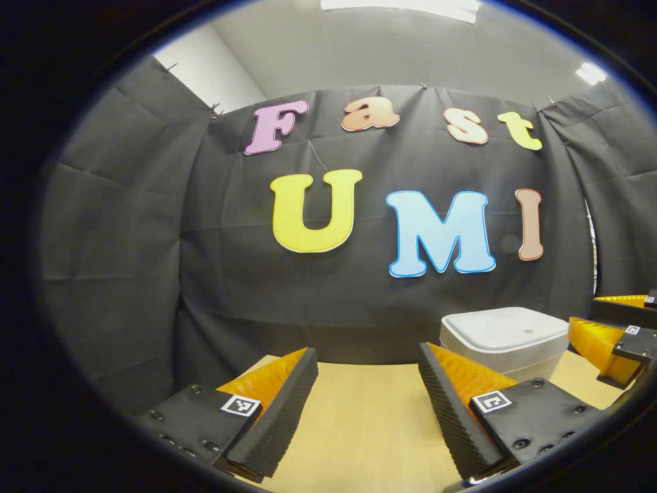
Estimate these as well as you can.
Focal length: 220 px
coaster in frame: No
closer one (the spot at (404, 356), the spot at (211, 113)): The spot at (404, 356)
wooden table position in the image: (365, 418)
